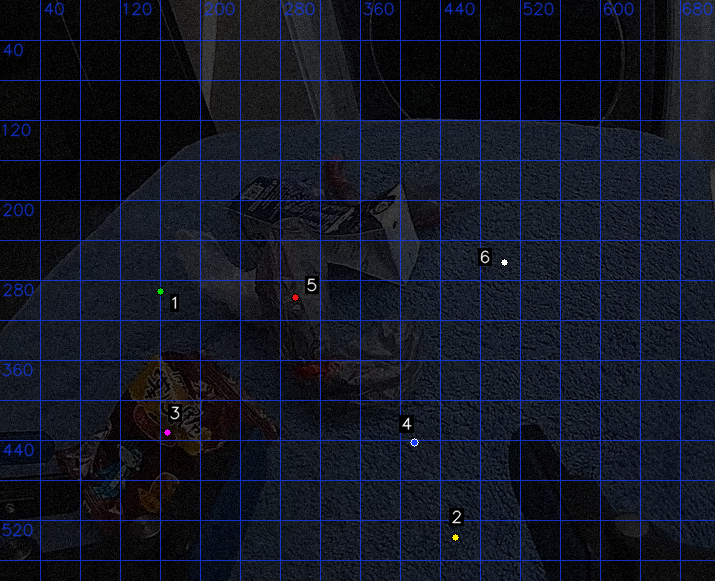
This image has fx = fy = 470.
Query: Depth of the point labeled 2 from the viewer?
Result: It's about 6.7in away.
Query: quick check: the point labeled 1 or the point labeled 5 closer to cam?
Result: Looks like the point labeled 5.
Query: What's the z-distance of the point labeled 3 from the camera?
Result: Depth: 8.4in.
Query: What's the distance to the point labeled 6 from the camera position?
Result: Estimated at 11.0in.
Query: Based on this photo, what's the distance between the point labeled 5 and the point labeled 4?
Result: About 3.5in.
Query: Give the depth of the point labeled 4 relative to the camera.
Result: Somewhere near 8.2in.
